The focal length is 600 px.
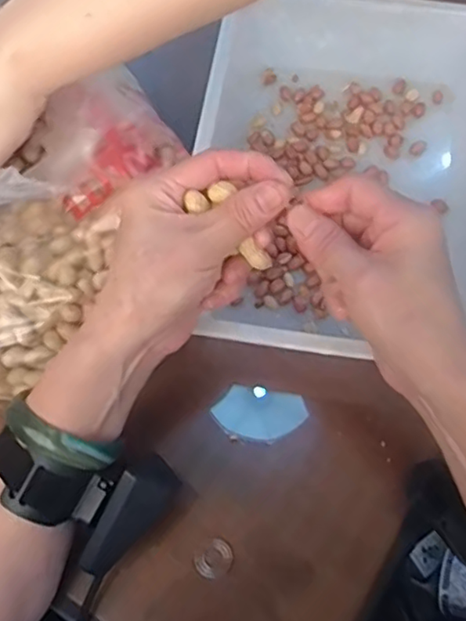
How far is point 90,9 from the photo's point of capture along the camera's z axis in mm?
323

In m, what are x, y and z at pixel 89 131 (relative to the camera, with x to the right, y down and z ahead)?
(-0.084, -0.106, 0.357)

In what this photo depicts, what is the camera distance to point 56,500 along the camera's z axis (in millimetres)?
333

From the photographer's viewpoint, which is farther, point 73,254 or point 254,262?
point 73,254

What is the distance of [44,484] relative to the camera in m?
0.324

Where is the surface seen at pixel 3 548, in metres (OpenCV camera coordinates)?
(-0.122, 0.127, 0.328)

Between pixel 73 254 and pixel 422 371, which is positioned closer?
pixel 422 371

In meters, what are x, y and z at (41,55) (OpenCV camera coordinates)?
(-0.106, -0.141, 0.334)

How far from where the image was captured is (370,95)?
19.30 inches

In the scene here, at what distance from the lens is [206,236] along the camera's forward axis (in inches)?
12.05

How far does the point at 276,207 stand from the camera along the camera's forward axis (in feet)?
1.011

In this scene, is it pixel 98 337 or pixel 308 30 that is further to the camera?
pixel 308 30

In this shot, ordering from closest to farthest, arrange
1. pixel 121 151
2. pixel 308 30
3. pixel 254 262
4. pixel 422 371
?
1. pixel 422 371
2. pixel 254 262
3. pixel 121 151
4. pixel 308 30

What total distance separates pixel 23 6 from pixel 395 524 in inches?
15.09

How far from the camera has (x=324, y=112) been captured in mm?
487

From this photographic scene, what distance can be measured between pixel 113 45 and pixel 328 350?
0.707 feet

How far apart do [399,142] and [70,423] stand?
329 mm

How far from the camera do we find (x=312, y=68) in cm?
50.1

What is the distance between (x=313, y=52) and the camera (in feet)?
1.612

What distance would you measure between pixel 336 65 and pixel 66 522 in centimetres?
40.0

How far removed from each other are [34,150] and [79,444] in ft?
0.566

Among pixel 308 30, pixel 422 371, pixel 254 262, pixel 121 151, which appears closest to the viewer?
pixel 422 371

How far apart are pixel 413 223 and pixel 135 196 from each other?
142mm
